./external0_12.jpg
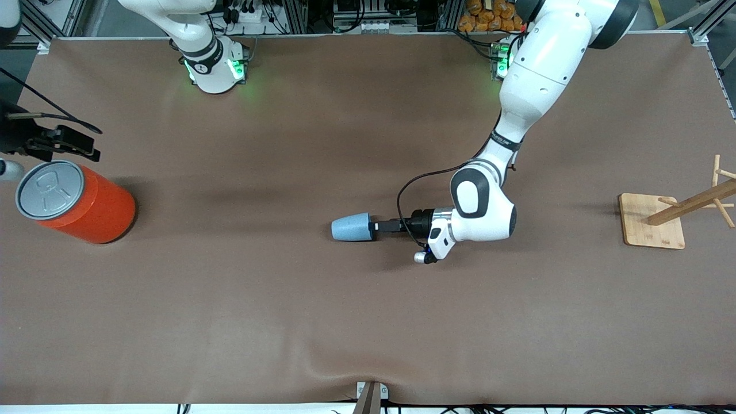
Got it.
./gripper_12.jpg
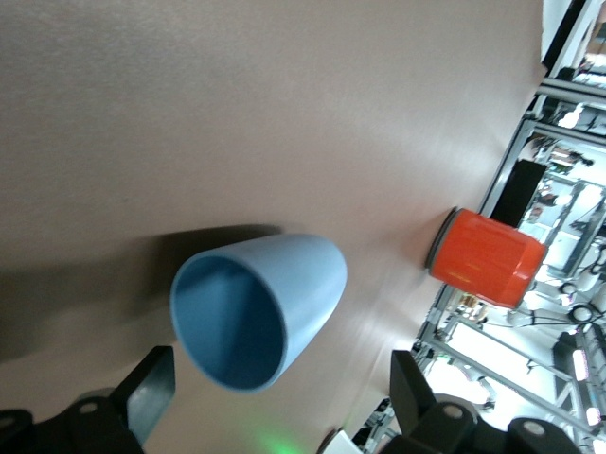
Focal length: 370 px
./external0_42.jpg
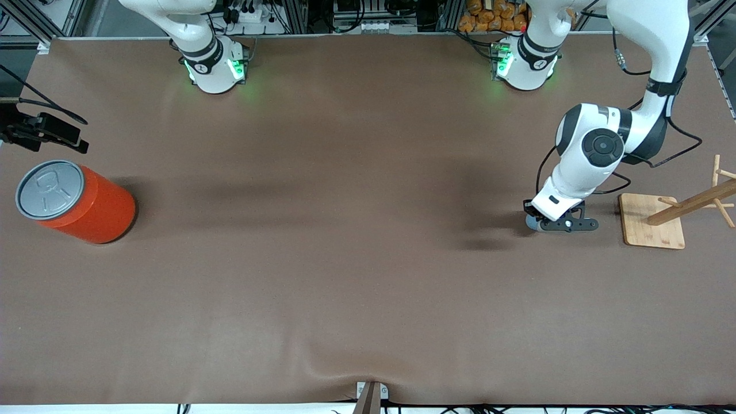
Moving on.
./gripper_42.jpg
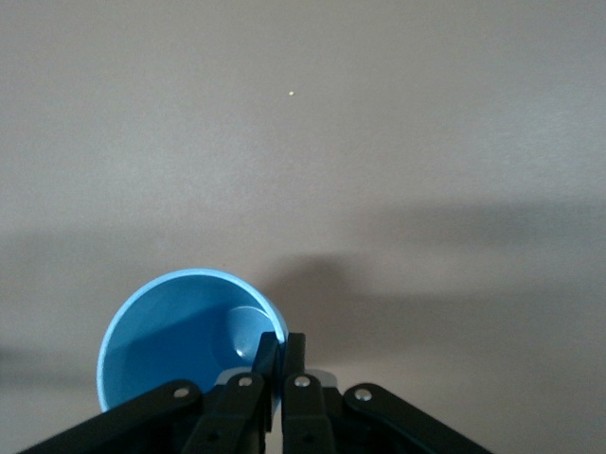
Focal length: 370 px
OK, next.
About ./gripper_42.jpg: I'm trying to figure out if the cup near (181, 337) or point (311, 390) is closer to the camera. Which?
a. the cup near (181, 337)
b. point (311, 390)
b
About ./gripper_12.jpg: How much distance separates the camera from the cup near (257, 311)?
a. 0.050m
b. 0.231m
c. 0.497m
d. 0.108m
b
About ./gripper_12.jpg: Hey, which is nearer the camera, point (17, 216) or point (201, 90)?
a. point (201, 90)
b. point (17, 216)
b
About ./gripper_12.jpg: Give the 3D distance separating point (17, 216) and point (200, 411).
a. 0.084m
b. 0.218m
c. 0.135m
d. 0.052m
b
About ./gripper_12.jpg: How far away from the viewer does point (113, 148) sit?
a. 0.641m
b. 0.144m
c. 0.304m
b
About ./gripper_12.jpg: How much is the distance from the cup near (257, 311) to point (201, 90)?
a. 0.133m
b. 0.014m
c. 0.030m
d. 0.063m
a
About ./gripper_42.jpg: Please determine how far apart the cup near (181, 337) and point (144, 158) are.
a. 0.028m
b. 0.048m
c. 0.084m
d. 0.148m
d
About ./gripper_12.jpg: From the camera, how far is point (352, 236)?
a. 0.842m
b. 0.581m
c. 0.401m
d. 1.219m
c
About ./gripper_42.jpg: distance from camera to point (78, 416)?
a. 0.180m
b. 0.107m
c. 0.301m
c
